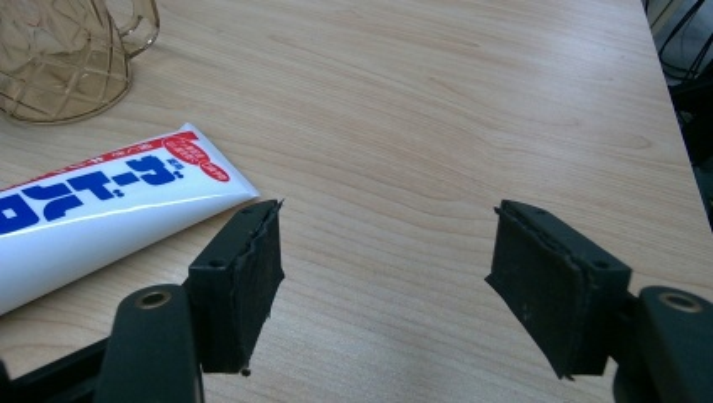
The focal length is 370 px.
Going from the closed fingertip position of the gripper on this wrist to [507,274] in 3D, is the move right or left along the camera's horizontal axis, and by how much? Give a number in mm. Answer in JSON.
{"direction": "right", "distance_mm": 31}

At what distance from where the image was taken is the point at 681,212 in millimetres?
189

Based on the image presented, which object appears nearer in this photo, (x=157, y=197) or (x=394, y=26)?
(x=157, y=197)

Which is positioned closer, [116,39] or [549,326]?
[549,326]

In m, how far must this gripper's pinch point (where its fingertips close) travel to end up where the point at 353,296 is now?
0.049

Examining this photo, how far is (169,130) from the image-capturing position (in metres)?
0.195

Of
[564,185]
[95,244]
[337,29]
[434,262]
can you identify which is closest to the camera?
[95,244]

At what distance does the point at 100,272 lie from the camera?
14.5cm

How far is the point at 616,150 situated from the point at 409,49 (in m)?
0.147

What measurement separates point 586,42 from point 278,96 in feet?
0.811

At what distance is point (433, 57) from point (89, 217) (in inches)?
8.76

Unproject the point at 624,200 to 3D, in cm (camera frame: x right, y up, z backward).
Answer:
(14.1, 0.0, -19.1)

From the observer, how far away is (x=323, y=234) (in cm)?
16.4

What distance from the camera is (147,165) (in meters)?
0.153

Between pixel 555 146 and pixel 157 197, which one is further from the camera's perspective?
pixel 555 146

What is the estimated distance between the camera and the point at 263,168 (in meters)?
0.184

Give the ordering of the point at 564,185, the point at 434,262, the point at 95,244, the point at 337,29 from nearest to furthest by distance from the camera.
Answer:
the point at 95,244
the point at 434,262
the point at 564,185
the point at 337,29

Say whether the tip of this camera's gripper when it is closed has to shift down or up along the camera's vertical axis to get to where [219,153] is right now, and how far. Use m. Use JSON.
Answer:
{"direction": "up", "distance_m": 0.029}

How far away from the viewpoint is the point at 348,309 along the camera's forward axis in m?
0.144

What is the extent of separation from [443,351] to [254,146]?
13.3cm

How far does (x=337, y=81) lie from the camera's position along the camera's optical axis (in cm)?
23.1

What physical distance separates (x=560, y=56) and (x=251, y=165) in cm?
24.1

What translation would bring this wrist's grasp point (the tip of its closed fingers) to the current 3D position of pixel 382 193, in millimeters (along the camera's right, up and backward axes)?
(4, 10, -68)

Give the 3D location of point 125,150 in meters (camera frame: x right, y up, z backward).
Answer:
(-0.099, 0.022, -0.157)

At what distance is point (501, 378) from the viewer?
13.4 cm

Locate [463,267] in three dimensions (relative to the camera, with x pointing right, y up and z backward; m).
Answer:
(0.047, -0.029, -0.159)

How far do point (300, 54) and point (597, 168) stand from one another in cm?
19.6
